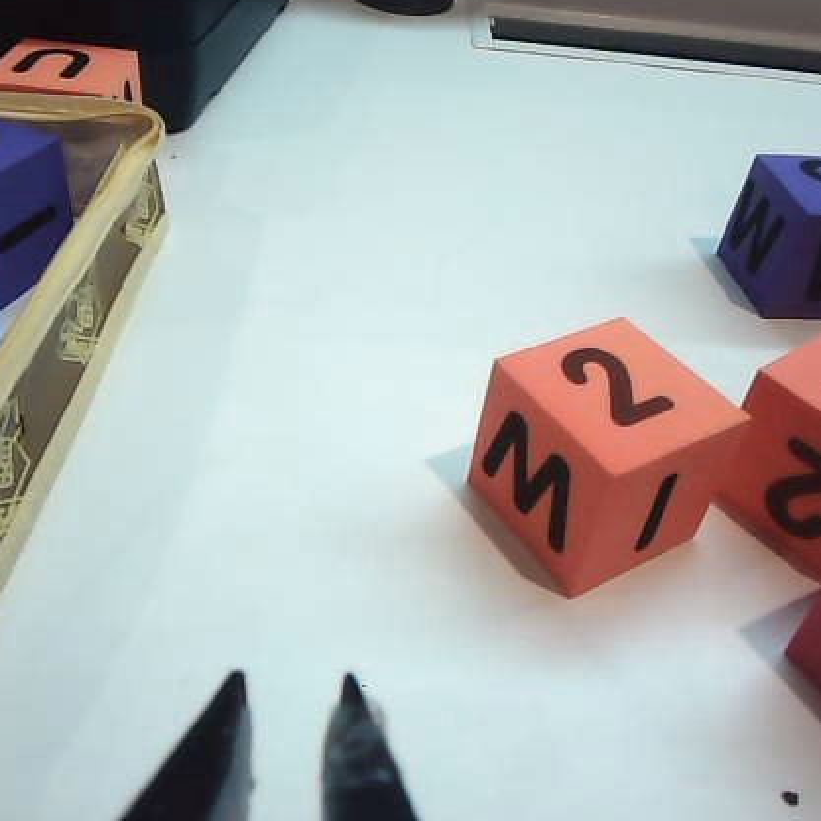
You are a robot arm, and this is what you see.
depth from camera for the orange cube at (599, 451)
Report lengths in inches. 9
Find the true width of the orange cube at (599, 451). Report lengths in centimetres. 7
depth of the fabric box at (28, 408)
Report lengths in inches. 10
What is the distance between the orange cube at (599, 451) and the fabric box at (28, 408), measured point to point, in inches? 6
